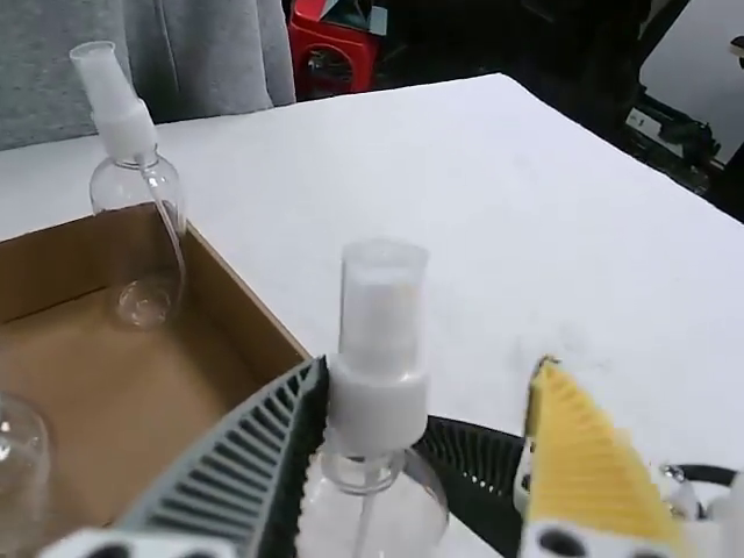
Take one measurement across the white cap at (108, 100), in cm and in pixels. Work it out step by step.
Physical span ≈ 2.0 cm
Endpoints: (91, 108), (133, 90)
Apparent span = √((133 - 91)² + (108 - 90)²) = 46 px
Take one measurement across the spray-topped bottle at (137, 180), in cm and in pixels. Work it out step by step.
Physical span ≈ 4.5 cm
Endpoints: (90, 191), (176, 172)
Apparent span = √((176 - 90)² + (191 - 172)²) = 88 px
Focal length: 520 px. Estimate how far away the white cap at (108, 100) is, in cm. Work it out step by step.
Depth = focal length × physical span / apparent span = 520 × 2.0 / 46 = 22.6 cm
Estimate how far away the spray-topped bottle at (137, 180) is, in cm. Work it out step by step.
Depth = focal length × physical span / apparent span = 520 × 4.5 / 88 = 26.6 cm
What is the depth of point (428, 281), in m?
0.42
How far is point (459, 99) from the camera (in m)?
0.74
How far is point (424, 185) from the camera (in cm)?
53.6
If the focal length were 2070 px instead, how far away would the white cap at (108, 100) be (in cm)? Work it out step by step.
Depth = focal length × physical span / apparent span = 2070 × 2.0 / 46 = 90.0 cm
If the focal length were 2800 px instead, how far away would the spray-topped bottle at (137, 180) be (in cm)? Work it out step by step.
Depth = focal length × physical span / apparent span = 2800 × 4.5 / 88 = 143.2 cm
